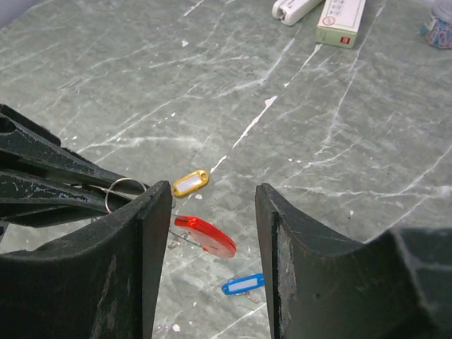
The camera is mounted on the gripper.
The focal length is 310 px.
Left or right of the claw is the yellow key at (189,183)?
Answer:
Left.
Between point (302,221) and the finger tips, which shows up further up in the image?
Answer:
The finger tips.
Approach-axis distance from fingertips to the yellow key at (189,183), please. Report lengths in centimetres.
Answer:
About 13 cm.
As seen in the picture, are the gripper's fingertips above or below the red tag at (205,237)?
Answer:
Above.
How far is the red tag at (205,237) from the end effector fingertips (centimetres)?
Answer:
About 5 cm.
